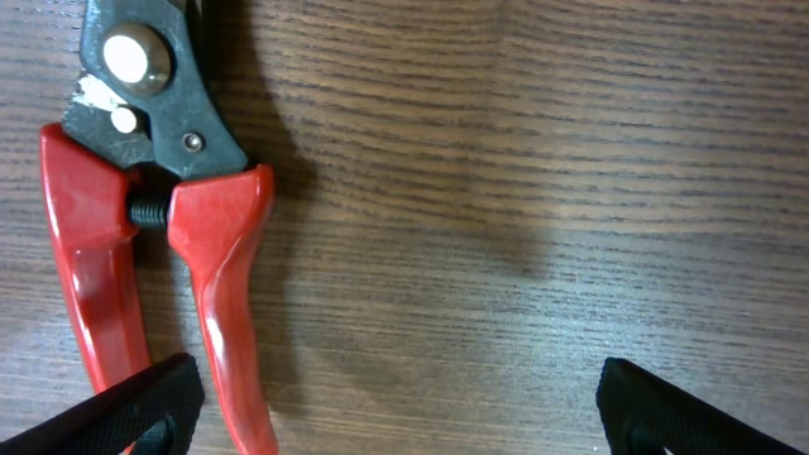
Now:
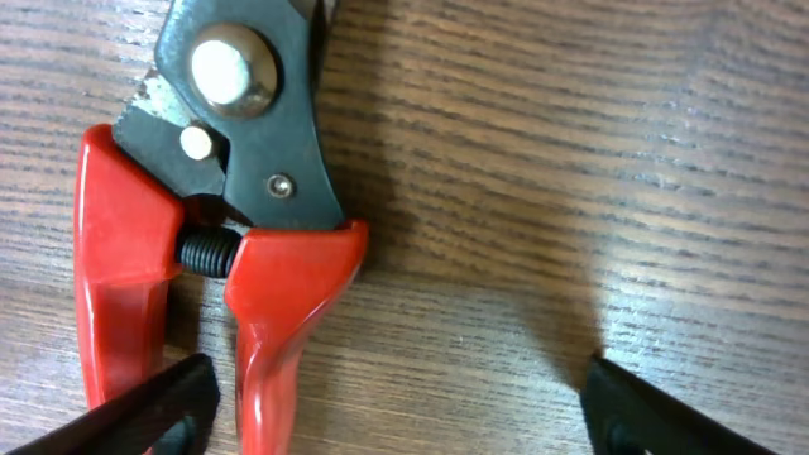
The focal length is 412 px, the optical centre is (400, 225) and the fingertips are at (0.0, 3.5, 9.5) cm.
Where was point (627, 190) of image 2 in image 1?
[473, 136]
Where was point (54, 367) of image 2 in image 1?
[33, 337]
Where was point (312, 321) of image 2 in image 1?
[242, 247]
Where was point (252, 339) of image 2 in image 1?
[196, 270]
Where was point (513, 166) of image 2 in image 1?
[380, 124]
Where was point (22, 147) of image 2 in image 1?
out of view
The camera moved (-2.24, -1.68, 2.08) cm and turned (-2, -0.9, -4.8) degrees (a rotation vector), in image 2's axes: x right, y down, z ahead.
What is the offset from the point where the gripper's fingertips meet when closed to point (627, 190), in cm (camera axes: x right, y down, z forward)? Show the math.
Match in image 1: (473, 136)
Lens distortion: small
Corrected for the turn = (473, 136) rotated by (2, 0.9, 4.8) degrees = (488, 127)
Parallax in x = 488 − 627 = -139 px
Pixels from centre = 488 − 400 = 88 px
Depth = (focal length × move right − pixels from centre × move ahead) ÷ parallax = (412 × (-2.24) − 88 × 2.08) ÷ (-139) = (-922.88 − 183.04) ÷ (-139) = -1105.92 ÷ (-139) = 8.0 cm
Right of the camera = (x − centre x) × depth ÷ focal length = (627 − 400) × 8.0 ÷ 412 = 4.4 cm
Down from the camera = (y − centre y) × depth ÷ focal length = (190 − 225) × 8.0 ÷ 412 = -0.7 cm
Offset = (right, down, depth) − fingertips = (4.4, -0.7, 8.0) − (0.0, 3.5, 9.5) = (4.4, -4.2, -1.5) cm
Would the fingertips close on that exact spot? no
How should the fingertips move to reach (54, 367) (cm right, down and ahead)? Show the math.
Match in image 1: (33, 337)
Lens distortion: small
Corrected for the turn = (33, 337) rotated by (2, 0.9, 4.8) degrees = (40, 290)
Parallax in y = 290 − 367 = -77 px
Pixels from centre = 290 − 225 = 65 px
Depth = (focal length × move down − pixels from centre × move ahead) ÷ parallax = (412 × (-1.68) − 65 × 2.08) ÷ (-77) = (-692.16 − 135.2) ÷ (-77) = -827.36 ÷ (-77) = 10.7 cm
Right of the camera = (x − centre x) × depth ÷ focal length = (54 − 400) × 10.7 ÷ 412 = -9.0 cm
Down from the camera = (y − centre y) × depth ÷ focal length = (367 − 225) × 10.7 ÷ 412 = 3.7 cm
Offset = (right, down, depth) − fingertips = (-9.0, 3.7, 10.7) − (0.0, 3.5, 9.5) = (-9.0, 0.2, 1.2) cm
Would the fingertips close on that exact spot? no
